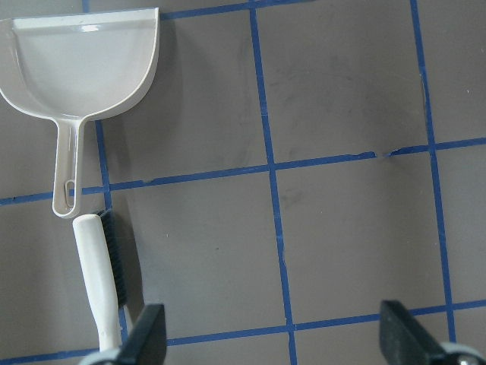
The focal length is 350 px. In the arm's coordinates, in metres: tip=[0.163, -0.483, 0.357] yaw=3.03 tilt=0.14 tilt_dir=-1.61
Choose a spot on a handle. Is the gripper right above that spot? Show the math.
Handle: pixel (66, 207)
Spot straight below the gripper: (256, 233)
Gap right in the image ≈ -0.252 m
Gap up in the image ≈ 0.043 m
Image right, in the arm's axes = (cos(yaw), sin(yaw)) = (cos(3.03), sin(3.03)) = (-0.994, 0.111)
Image up, in the arm's axes = (-sin(yaw), cos(yaw)) = (-0.111, -0.994)
Move = gap right × image right + gap up × image up = -0.252 × (-0.994, 0.111) + 0.043 × (-0.111, -0.994) = (0.246, -0.071) m
New position = tip + move = (0.163, -0.483) + (0.246, -0.071) = (0.409, -0.554) m
Length of the move = √(0.246² + (-0.071)²) = 0.256 m
Lined up (within 0.02 m)? 0.256 ≥ 0.02, so no
